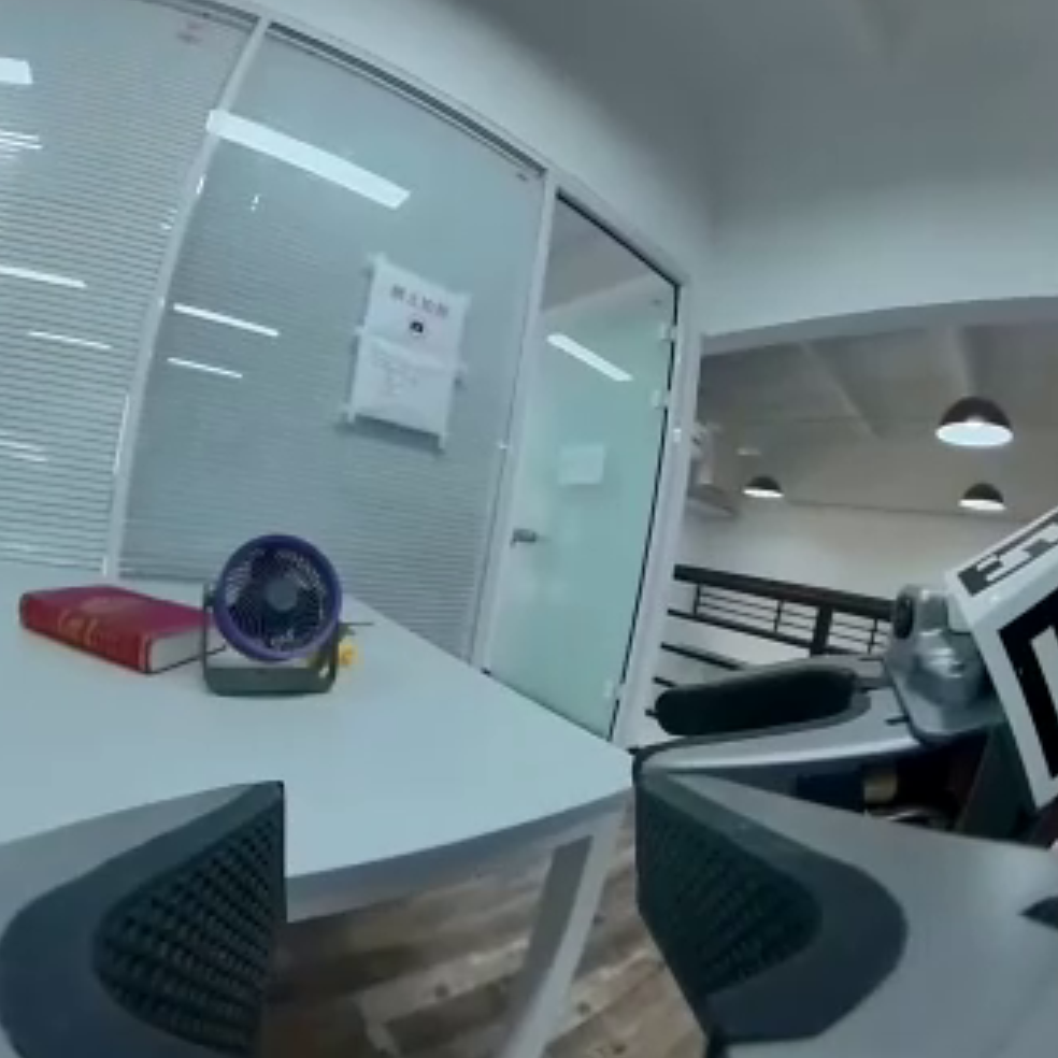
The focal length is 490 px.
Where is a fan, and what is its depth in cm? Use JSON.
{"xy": [272, 604], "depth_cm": 55.9}
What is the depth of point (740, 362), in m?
4.02
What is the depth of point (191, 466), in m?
1.11
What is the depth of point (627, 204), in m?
1.86
